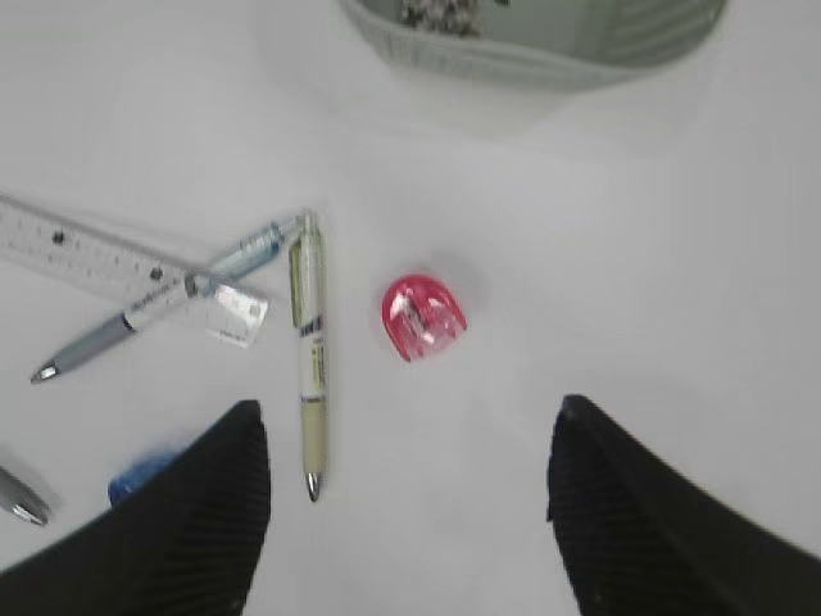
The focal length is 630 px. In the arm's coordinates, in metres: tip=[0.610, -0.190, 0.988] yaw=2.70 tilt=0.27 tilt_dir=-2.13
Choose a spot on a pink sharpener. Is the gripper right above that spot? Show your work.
Pink sharpener: pixel (423, 317)
Where the gripper would land: (386, 273)
Gap right in the image ≈ 0.017 m
Gap up in the image ≈ -0.020 m
Image right, in the arm's axes = (cos(yaw), sin(yaw)) = (cos(2.70), sin(2.70)) = (-0.904, 0.427)
Image up, in the arm's axes = (-sin(yaw), cos(yaw)) = (-0.427, -0.904)
Move = gap right × image right + gap up × image up = 0.017 × (-0.904, 0.427) + (-0.020) × (-0.427, -0.904) = (-0.007, 0.025) m
New position = tip + move = (0.610, -0.190) + (-0.007, 0.025) = (0.603, -0.165) m
Distance to move = √((-0.007)² + 0.025²) = 0.026 m
Lined up (within 0.02 m)? 0.026 ≥ 0.02, so no
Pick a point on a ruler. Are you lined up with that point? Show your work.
Ruler: pixel (122, 270)
Where the gripper would land: (386, 273)
Gap right in the image ≈ -0.127 m
Gap up in the image ≈ 0.003 m
Image right, in the arm's axes = (cos(yaw), sin(yaw)) = (cos(2.70), sin(2.70)) = (-0.904, 0.427)
Image up, in the arm's axes = (-sin(yaw), cos(yaw)) = (-0.427, -0.904)
Move = gap right × image right + gap up × image up = -0.127 × (-0.904, 0.427) + 0.003 × (-0.427, -0.904) = (0.114, -0.057) m
New position = tip + move = (0.610, -0.190) + (0.114, -0.057) = (0.724, -0.247) m
Distance to move = √(0.114² + (-0.057)²) = 0.127 m
Lined up (within 0.02 m)? 0.127 ≥ 0.02, so no
